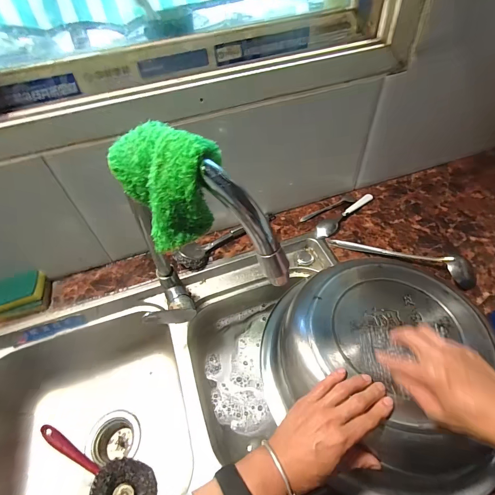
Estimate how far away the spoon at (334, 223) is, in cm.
69.6
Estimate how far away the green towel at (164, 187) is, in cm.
29.0
